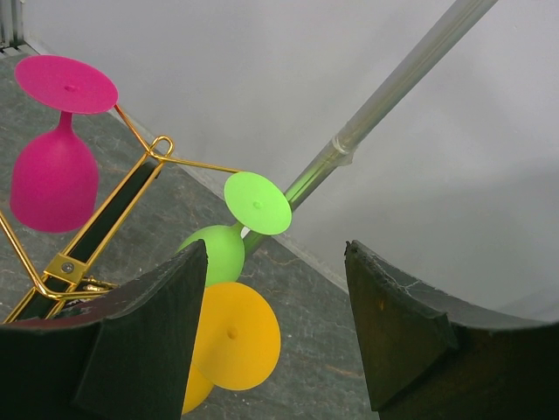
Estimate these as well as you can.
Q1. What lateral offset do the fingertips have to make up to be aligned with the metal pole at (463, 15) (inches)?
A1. 4.8 right

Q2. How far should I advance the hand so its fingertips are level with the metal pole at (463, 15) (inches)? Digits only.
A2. 6.0

